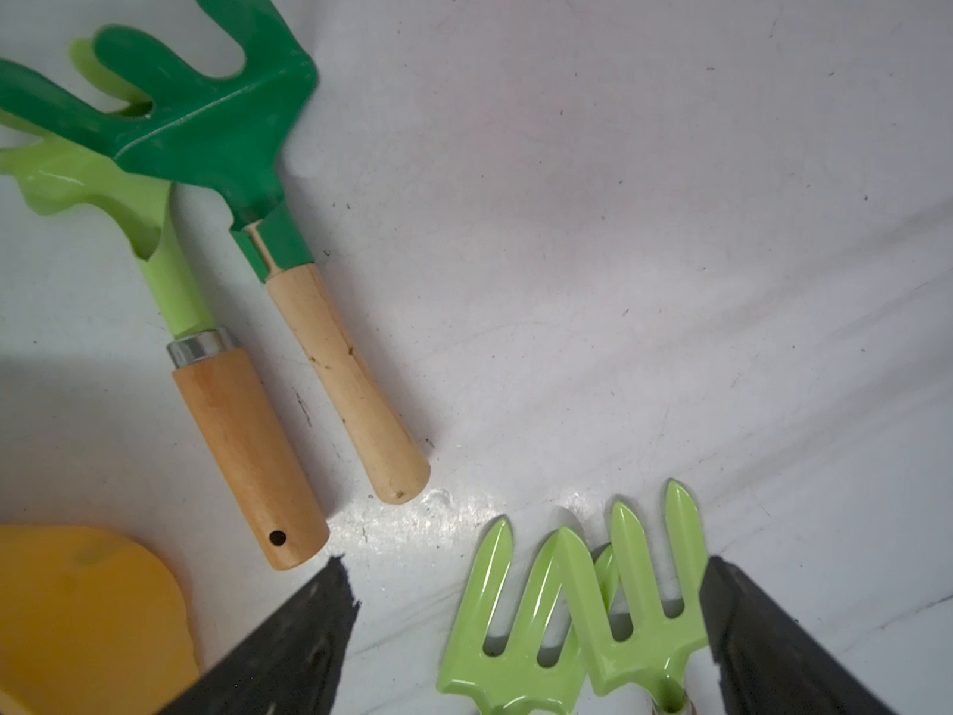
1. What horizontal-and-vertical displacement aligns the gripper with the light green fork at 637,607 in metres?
Right by 0.048 metres, down by 0.095 metres
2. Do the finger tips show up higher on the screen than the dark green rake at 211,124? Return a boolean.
False
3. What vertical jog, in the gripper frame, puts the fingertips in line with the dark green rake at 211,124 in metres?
Up by 0.093 metres
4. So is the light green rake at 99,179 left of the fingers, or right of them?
Left
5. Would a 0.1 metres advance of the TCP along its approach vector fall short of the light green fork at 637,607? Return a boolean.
False
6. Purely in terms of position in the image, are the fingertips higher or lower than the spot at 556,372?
Lower
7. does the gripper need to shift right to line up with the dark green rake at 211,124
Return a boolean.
False
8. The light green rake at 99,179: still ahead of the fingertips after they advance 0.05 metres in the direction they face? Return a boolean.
True
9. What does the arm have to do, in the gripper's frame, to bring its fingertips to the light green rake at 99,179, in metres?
Left by 0.141 metres, up by 0.078 metres, forward by 0.075 metres
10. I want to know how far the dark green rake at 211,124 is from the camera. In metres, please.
0.126 metres
